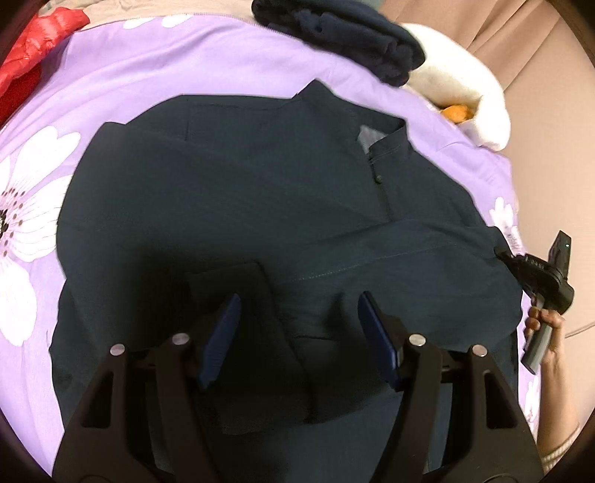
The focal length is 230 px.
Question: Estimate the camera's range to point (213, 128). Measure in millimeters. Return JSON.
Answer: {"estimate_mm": 165}

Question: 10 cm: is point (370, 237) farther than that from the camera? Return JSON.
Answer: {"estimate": true}

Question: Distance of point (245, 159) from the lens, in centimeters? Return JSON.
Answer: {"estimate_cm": 16.5}

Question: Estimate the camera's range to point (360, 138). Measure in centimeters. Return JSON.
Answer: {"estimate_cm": 25.8}

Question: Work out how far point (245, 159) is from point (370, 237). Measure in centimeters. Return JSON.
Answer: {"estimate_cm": 11.5}

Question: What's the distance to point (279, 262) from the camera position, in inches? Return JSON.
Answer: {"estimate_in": 5.6}

